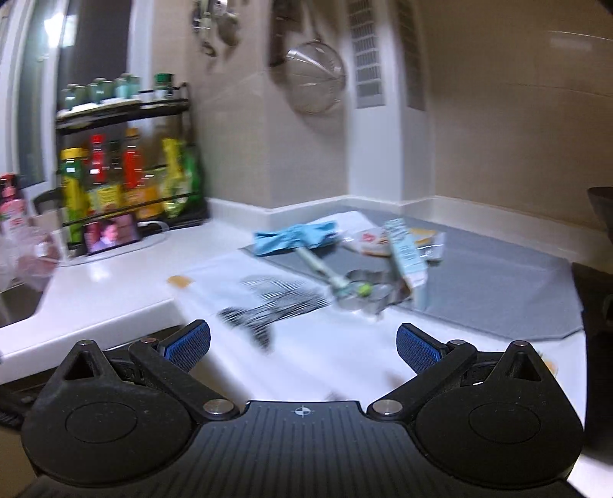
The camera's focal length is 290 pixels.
the white mat at (306, 344) camera distance (inches)	9.3
depth separation the point at (439, 233) to the point at (136, 77) (inches)	6.5
the grey mat at (498, 283) depth value (inches)	12.6
the point at (68, 237) minus the point at (343, 297) depth (inches)	9.2
closer: the point at (522, 315) or the point at (371, 195)	point at (522, 315)
range to the point at (516, 316) (inches)	9.7
the point at (371, 195) → the grey mat at (498, 283) length (inches)	15.2
estimated 3D distance, the white mat at (306, 344) to the point at (439, 233) (inches)	11.9
